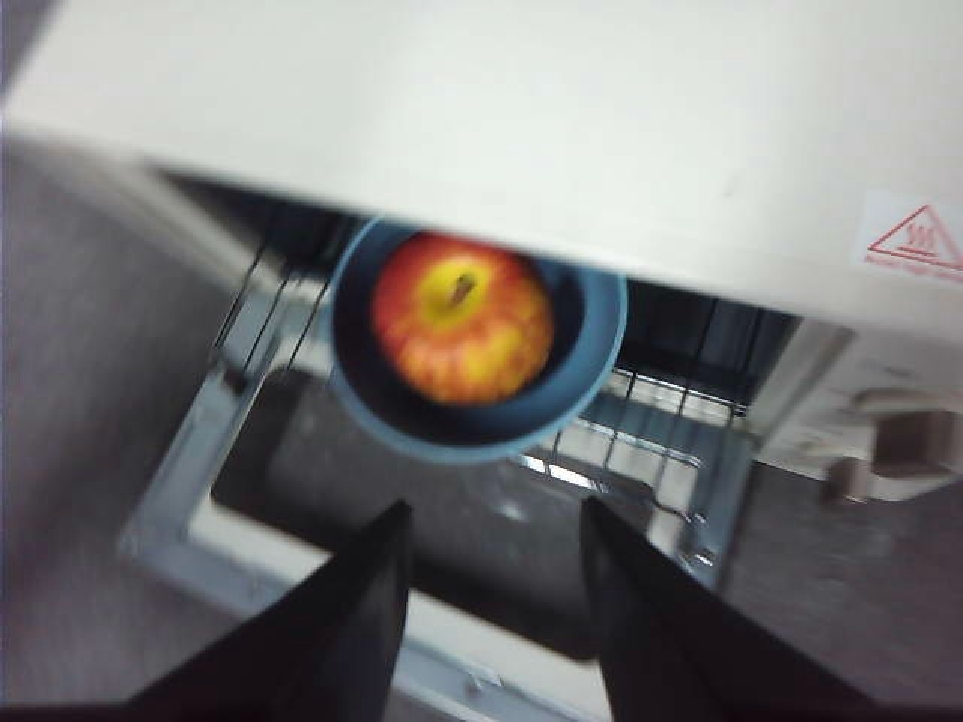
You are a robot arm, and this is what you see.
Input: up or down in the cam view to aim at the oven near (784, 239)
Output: Up
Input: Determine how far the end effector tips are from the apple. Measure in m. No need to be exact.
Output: Roughly 0.13 m
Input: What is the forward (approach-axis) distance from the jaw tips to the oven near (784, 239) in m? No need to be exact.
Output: Roughly 0.06 m
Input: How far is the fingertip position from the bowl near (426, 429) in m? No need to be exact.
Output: Roughly 0.14 m
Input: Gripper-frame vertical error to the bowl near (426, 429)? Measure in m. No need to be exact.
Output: Down by 0.05 m
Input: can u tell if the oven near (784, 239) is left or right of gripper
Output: Right
